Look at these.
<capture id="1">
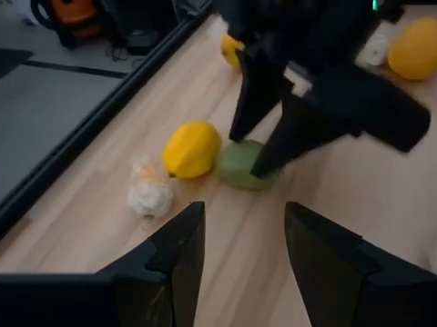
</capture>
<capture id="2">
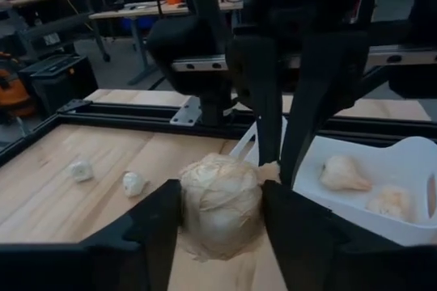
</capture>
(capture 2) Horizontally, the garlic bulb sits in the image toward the right.
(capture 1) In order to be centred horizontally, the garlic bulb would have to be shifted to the right.
